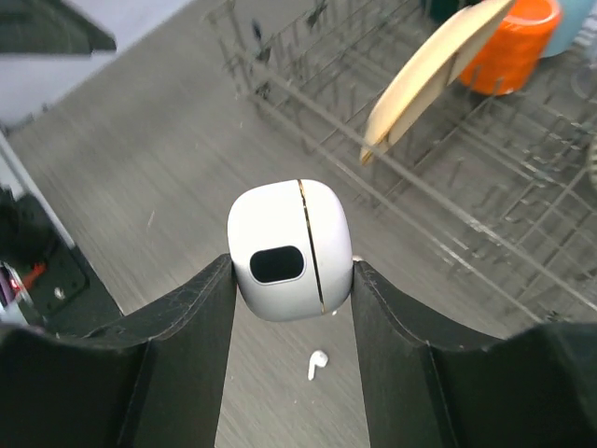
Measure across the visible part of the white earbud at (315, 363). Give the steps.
True size ~ 2.7 cm
Edges: (308, 371), (325, 353)
Size in the image = sqrt((325 - 308)**2 + (371 - 353)**2) = 25 px
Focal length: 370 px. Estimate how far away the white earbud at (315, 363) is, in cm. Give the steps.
Distance from the camera = focal length * true size / size in the image = 370 * 2.7 / 25 = 40.0 cm
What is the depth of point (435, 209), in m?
0.44
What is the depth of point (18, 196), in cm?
54.6
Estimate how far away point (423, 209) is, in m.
0.45
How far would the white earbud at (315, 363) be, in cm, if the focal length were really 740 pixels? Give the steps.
Distance from the camera = focal length * true size / size in the image = 740 * 2.7 / 25 = 79.9 cm
